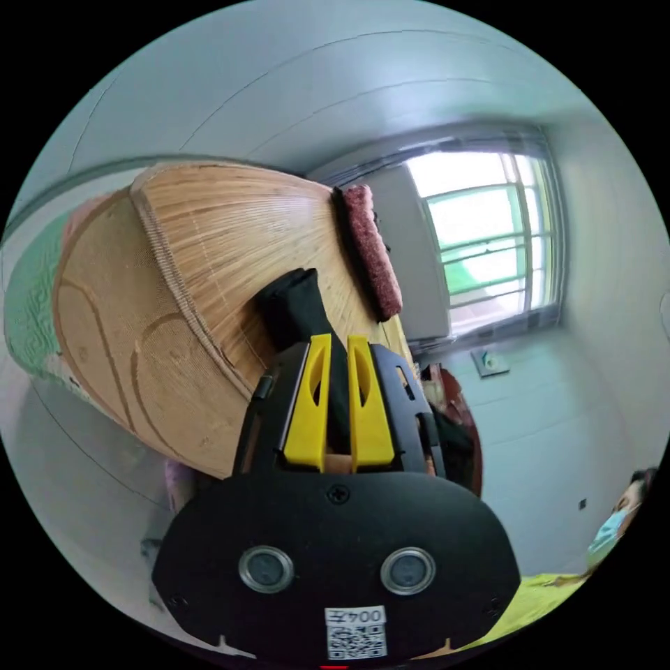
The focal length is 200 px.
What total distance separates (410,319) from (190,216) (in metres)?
3.185

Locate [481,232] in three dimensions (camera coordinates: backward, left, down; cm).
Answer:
(-209.5, -205.9, -154.6)

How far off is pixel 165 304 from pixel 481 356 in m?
3.758

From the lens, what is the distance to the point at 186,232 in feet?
0.490

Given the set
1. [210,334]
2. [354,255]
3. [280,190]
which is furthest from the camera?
[354,255]

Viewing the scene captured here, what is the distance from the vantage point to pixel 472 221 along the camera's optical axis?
204.8 cm

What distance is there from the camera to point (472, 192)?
1.807m

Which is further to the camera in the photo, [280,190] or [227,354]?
[280,190]

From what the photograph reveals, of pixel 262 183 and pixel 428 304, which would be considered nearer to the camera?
pixel 262 183

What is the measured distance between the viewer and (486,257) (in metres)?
2.290

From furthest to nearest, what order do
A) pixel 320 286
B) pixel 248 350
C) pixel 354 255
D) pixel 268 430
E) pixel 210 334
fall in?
pixel 354 255 > pixel 320 286 > pixel 248 350 > pixel 210 334 > pixel 268 430

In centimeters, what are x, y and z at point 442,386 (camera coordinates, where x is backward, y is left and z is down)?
(-255.2, -151.7, 65.1)

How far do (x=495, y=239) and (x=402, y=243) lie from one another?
1.465m

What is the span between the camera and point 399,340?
173.0 cm

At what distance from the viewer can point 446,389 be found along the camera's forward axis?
8.463ft

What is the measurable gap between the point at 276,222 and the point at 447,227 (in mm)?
2827

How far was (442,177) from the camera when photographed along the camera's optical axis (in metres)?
1.804

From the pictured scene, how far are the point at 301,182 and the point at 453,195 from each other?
2.663 m

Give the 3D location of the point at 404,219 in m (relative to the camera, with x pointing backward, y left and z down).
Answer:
(-2.206, -0.880, -1.597)

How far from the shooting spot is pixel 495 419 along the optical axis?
196.4 centimetres

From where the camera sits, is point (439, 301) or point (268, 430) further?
point (439, 301)

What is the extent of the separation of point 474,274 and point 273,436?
341.3cm

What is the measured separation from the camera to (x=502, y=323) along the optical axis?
2.677 m
